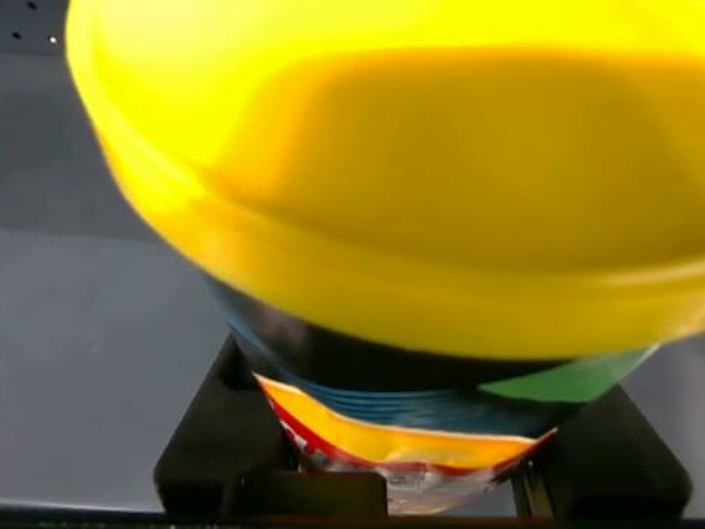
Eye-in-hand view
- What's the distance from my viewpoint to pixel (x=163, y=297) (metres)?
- Around 0.261 m.
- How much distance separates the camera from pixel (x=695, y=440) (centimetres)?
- Around 23.5 cm.
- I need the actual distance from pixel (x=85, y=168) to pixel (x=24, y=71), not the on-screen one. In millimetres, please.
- Around 115 mm.
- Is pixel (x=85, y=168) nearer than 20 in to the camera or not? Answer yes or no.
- Yes.
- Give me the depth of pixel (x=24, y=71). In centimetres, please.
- Around 35.3 cm.
